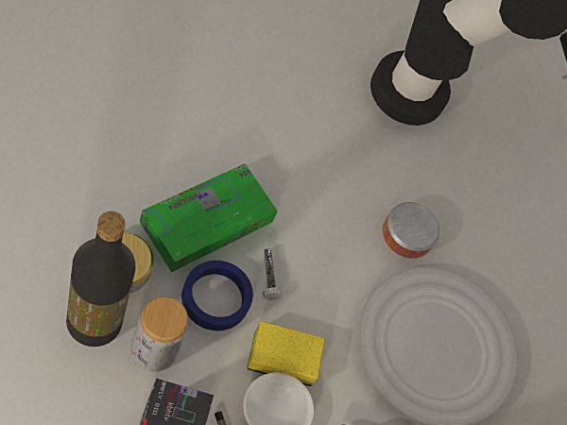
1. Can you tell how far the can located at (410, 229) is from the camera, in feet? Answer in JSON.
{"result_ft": 5}
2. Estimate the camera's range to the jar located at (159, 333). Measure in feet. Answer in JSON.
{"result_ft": 4}
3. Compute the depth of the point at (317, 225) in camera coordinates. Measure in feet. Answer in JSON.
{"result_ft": 5}
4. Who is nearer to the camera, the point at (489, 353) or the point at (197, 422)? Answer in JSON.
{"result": "point at (197, 422)"}
